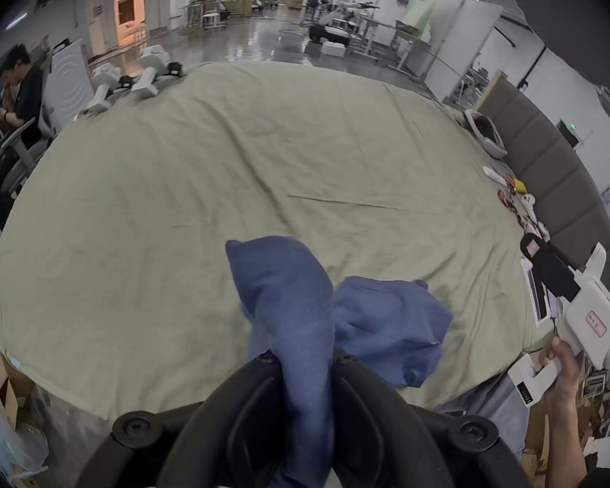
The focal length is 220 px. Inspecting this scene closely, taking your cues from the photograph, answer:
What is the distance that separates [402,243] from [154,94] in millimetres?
848

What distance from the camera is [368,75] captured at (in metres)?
2.133

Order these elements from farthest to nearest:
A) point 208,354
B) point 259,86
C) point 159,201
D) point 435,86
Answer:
point 435,86 → point 259,86 → point 159,201 → point 208,354

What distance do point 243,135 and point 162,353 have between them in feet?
1.398

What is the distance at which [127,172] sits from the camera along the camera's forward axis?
0.332m

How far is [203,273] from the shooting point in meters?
0.274

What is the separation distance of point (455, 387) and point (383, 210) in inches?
13.70

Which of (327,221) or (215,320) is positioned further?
(327,221)

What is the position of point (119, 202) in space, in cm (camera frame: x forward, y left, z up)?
(29.9, 34.2, 8.0)

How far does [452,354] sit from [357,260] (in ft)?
0.780

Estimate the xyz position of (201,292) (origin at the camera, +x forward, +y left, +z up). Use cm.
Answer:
(26.2, 13.8, -6.3)

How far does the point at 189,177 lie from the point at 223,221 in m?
0.123

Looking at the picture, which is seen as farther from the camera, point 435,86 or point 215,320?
point 435,86

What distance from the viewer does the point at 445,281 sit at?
338 millimetres

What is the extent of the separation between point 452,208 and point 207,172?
21.07 inches

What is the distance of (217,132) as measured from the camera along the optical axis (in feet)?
1.352

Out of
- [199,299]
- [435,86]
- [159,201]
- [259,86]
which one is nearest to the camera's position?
[199,299]

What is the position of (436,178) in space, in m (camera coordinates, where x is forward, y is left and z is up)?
(0.475, -0.334, 0.171)

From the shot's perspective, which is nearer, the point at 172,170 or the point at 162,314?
the point at 162,314

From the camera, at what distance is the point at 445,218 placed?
0.412 m

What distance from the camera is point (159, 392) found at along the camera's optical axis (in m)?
0.191

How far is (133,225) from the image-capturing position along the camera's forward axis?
0.285 m

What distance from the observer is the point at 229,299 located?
26.4 centimetres
